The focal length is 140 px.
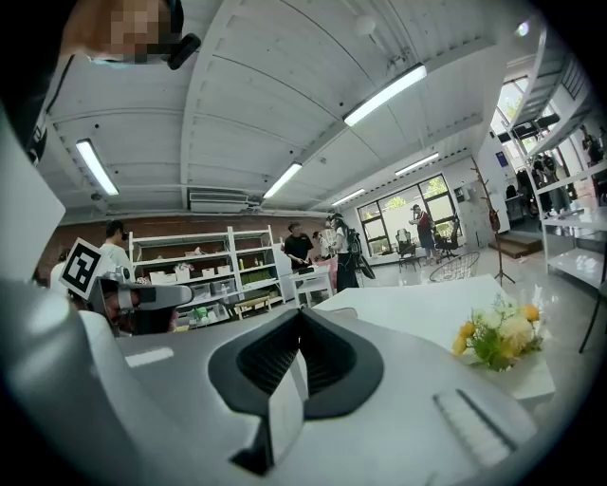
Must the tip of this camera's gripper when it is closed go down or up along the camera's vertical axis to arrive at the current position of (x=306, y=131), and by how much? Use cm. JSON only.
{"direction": "up", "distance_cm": 175.2}

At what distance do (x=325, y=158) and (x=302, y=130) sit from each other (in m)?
0.952

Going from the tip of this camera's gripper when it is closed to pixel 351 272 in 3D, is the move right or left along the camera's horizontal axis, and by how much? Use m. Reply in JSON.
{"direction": "right", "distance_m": 0.787}

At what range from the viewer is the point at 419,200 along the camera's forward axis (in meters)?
3.828

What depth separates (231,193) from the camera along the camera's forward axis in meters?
3.006

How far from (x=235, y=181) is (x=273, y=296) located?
2.771 metres

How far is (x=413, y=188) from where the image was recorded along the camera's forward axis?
392.5 cm

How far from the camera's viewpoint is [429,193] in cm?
361.1

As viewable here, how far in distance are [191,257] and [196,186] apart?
1.365 meters

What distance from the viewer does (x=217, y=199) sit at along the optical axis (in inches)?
111.20

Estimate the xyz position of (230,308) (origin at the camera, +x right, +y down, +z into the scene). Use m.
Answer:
(-0.839, 0.828, 1.531)

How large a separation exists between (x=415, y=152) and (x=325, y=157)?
83.36 inches

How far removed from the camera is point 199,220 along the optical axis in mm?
3138

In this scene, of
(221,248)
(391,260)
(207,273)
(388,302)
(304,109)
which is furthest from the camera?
(391,260)

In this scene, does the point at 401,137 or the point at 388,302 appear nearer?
the point at 388,302

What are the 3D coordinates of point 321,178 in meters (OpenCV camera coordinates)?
(0.523, -1.563, 3.556)

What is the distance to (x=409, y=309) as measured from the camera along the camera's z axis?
42.4cm

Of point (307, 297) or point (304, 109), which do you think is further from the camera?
point (307, 297)

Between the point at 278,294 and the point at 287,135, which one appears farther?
the point at 278,294

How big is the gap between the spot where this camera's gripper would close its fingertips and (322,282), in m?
2.120

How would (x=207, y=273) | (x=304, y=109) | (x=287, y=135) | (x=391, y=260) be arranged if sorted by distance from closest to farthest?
(x=304, y=109) < (x=287, y=135) < (x=207, y=273) < (x=391, y=260)

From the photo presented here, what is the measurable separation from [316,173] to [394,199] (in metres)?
3.092

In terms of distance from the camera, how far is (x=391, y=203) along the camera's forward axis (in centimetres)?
447.8

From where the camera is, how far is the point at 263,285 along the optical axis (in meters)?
3.075

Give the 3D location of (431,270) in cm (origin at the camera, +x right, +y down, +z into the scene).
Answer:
(300.0, 71.6, 261.1)

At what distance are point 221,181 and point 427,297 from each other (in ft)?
11.275

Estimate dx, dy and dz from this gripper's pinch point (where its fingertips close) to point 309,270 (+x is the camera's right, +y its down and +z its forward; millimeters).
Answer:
(141, 422, 2063)
